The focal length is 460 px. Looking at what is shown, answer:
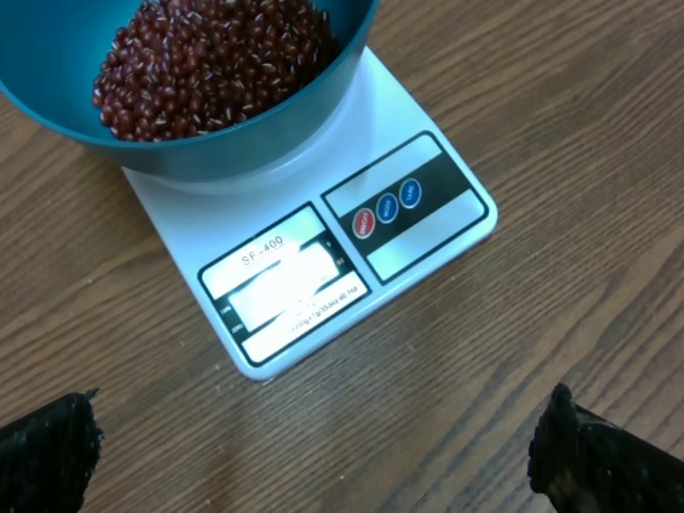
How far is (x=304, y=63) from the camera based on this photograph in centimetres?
21.8

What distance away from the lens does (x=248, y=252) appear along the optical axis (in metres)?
0.229

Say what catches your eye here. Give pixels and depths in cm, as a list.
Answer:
- small dark red-brown beans (208,64): 21.5 cm

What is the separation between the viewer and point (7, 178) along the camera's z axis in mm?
269

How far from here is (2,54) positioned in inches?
7.02

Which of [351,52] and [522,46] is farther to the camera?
[522,46]

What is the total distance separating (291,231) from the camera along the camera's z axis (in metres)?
0.232

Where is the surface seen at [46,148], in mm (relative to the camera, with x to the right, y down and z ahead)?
(-181, -66, 275)

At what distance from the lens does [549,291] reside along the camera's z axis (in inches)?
9.42

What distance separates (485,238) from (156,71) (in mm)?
186

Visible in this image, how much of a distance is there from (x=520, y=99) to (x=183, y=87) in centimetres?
19.0

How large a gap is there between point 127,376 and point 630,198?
0.281 metres

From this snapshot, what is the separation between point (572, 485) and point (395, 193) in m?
0.170

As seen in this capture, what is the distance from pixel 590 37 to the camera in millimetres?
288

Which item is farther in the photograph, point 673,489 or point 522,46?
point 522,46

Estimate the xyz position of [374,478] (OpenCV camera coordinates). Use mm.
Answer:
(15, 103, 214)

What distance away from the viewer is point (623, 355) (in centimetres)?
22.9

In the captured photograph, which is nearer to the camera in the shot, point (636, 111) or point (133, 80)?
point (133, 80)
